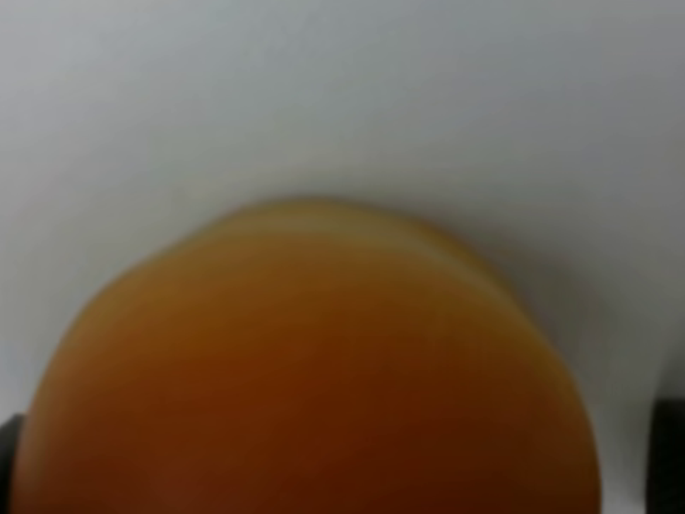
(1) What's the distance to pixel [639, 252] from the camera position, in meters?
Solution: It's roughly 0.123 meters from the lens.
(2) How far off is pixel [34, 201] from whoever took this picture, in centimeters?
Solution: Close to 11.9 centimeters.
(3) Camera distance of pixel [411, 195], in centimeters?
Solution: 11.8 centimeters or so.
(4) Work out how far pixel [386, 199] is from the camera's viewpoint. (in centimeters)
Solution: I'd say 11.7 centimeters.
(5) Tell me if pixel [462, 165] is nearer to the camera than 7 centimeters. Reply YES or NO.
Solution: NO.
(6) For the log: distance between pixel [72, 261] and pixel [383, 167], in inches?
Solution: Looks like 1.8 inches.
